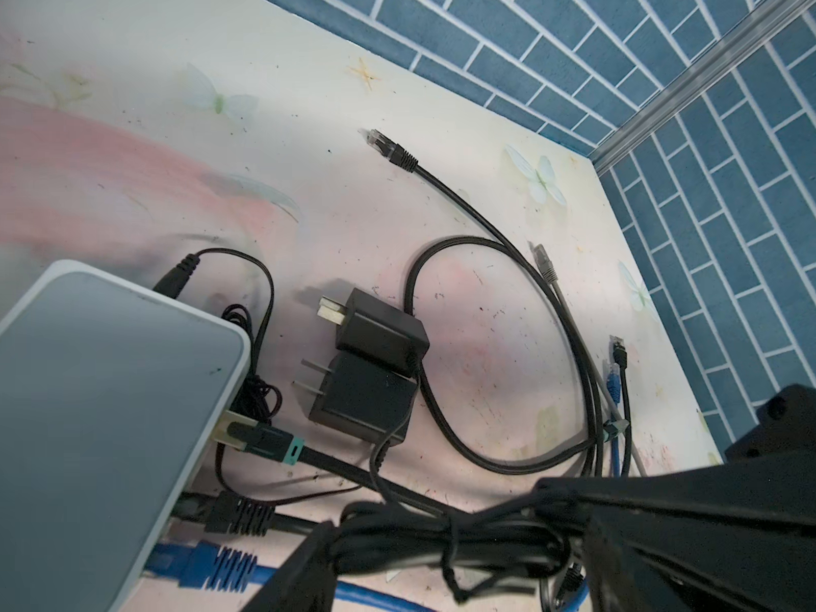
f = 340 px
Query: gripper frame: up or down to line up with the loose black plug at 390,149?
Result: You'd move up.
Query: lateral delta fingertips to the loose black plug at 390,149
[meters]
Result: That's 0.055 meters left.
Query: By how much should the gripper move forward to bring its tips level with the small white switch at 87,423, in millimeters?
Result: 33 millimeters more.
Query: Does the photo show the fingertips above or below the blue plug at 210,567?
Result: The fingertips appear above the blue plug at 210,567 in the photo.
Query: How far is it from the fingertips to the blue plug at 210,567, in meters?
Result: That's about 0.101 meters.
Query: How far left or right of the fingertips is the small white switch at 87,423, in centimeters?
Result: Probably 12.6 centimeters left.
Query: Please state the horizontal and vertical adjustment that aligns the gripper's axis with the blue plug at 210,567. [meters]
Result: Move the gripper 0.091 meters left and 0.041 meters down.
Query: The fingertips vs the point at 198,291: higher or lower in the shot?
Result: The fingertips are lower in the shot.
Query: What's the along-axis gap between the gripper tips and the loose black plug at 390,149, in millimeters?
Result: Approx. 272 millimeters.
